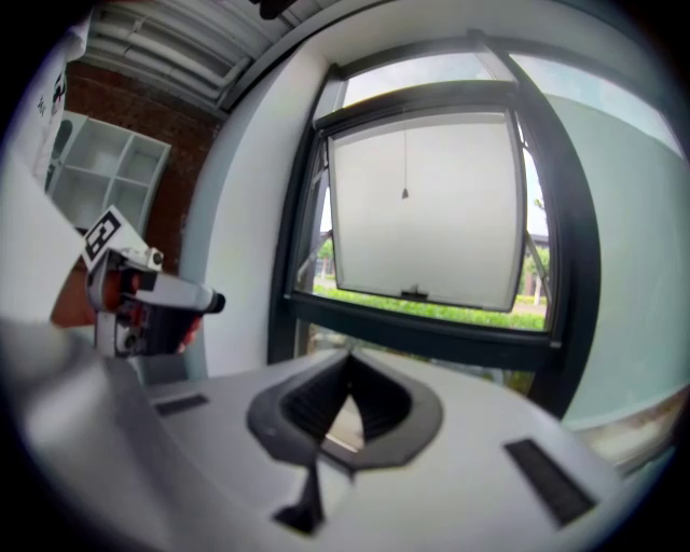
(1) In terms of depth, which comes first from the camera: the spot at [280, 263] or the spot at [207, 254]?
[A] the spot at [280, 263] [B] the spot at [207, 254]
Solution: B
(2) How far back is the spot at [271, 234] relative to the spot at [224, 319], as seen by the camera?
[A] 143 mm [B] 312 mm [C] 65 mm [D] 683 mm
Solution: A
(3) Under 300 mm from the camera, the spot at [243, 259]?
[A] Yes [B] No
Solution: B
